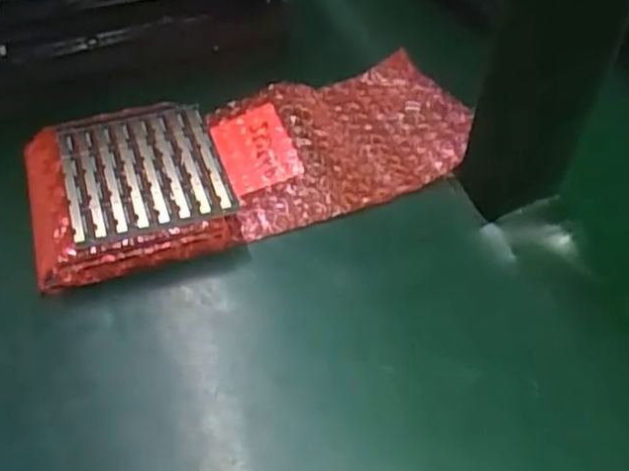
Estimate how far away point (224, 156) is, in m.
0.421
